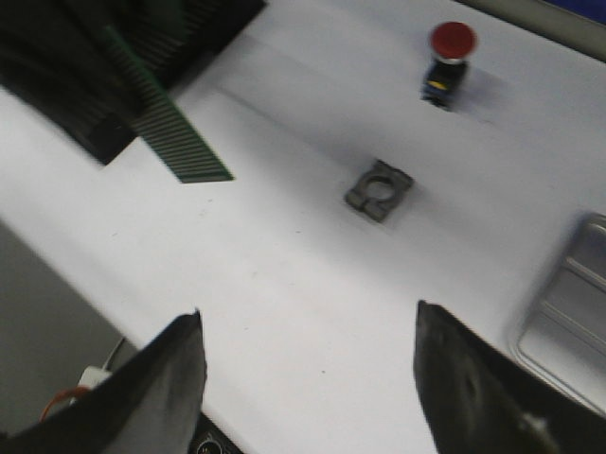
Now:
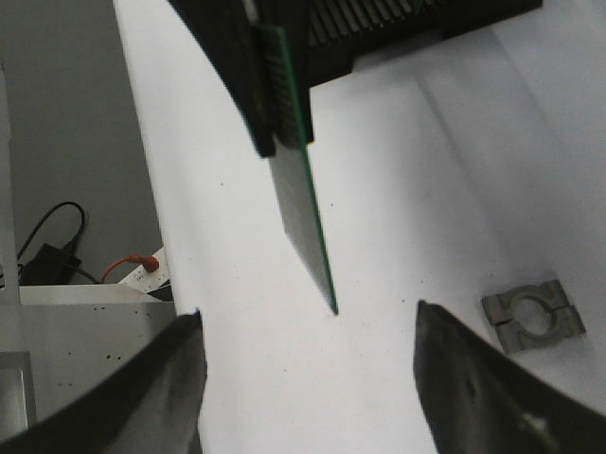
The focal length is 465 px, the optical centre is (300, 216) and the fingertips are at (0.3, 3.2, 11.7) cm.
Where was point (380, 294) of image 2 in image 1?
[280, 237]
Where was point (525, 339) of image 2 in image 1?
[382, 204]
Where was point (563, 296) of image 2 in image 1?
[388, 166]
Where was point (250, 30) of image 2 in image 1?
[83, 33]
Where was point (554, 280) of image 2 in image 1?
[378, 161]
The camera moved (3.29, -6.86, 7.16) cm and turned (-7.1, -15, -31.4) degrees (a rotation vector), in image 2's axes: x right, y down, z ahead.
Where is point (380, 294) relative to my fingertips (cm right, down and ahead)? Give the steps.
In image 1: (280, 237)
Lens distortion: small
With the camera's turn undone = (280, 237) rotated by (7.1, 15, 31.4) degrees = (405, 201)
Shift in y = 201 − 294 = -93 px
Pixels from centre = 201 − 216 = -15 px
Depth = (focal length × move down − pixels from centre × move ahead) ÷ shift = (465 × (-6.86) − (-15) × 7.16) ÷ (-93) = (-3189.9 − (-107.4)) ÷ (-93) = -3082.5 ÷ (-93) = 33.1 cm
Right of the camera = (x − centre x) × depth ÷ focal length = (380 − 300) × 33.1 ÷ 465 = 5.7 cm
Down from the camera = (y − centre y) × depth ÷ focal length = (294 − 216) × 33.1 ÷ 465 = 5.6 cm
From the fingertips = (right, down, depth) − fingertips = (5.7, 5.6, 33.1) − (0.3, 3.2, 11.7) = (5.4, 2.4, 21.4) cm
If I closed now, would that point be between the fingertips? no
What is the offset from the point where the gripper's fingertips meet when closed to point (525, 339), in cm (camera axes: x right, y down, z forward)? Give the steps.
In image 1: (382, 204)
Lens distortion: small
With the camera's turn undone = (382, 204) rotated by (7.1, 15, 31.4) degrees = (521, 229)
Shift in y = 229 − 339 = -110 px
Pixels from centre = 229 − 216 = 13 px
Depth = (focal length × move down − pixels from centre × move ahead) ÷ shift = (465 × (-6.86) − 13 × 7.16) ÷ (-110) = (-3189.9 − 93.08) ÷ (-110) = -3282.98 ÷ (-110) = 29.8 cm
Right of the camera = (x − centre x) × depth ÷ focal length = (525 − 300) × 29.8 ÷ 465 = 14.4 cm
Down from the camera = (y − centre y) × depth ÷ focal length = (339 − 216) × 29.8 ÷ 465 = 7.9 cm
From the fingertips = (right, down, depth) − fingertips = (14.4, 7.9, 29.8) − (0.3, 3.2, 11.7) = (14.1, 4.7, 18.1) cm
If I closed now, would that point be between the fingertips? no
